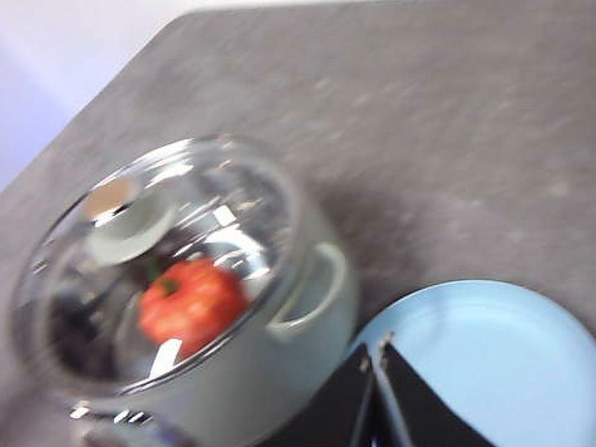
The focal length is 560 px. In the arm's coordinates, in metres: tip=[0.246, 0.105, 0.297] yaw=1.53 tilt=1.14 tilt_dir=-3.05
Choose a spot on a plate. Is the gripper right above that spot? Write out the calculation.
Plate: at (516, 363)
Going straight down, the gripper lands: below the image
Gap right in the image ≈ 0.038 m
Gap up in the image ≈ 0.155 m
Image right, in the arm's axes = (cos(yaw), sin(yaw)) = (cos(1.53), sin(1.53)) = (0.041, 0.999)
Image up, in the arm's axes = (-sin(yaw), cos(yaw)) = (-0.999, 0.041)
Move = gap right × image right + gap up × image up = 0.038 × (0.041, 0.999) + 0.155 × (-0.999, 0.041) = (-0.153, 0.044) m
Target = tip + move = (0.246, 0.105) + (-0.153, 0.044) = (0.093, 0.149) m
Distance to move = √((-0.153)² + 0.044²) = 0.159 m
Lined up (within 0.02 m)? 0.159 ≥ 0.02, so no
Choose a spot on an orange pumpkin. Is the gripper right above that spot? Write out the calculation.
Orange pumpkin: at (188, 303)
Going straight down, the gripper lands: below the image
Gap right in the image ≈ -0.195 m
Gap up in the image ≈ 0.188 m
Image right, in the arm's axes = (cos(yaw), sin(yaw)) = (cos(1.53), sin(1.53)) = (0.041, 0.999)
Image up, in the arm's axes = (-sin(yaw), cos(yaw)) = (-0.999, 0.041)
Move = gap right × image right + gap up × image up = -0.195 × (0.041, 0.999) + 0.188 × (-0.999, 0.041) = (-0.196, -0.187) m
Target = tip + move = (0.246, 0.105) + (-0.196, -0.187) = (0.050, -0.082) m
Distance to move = √((-0.196)² + (-0.187)²) = 0.271 m
Lined up (within 0.02 m)? 0.271 ≥ 0.02, so no
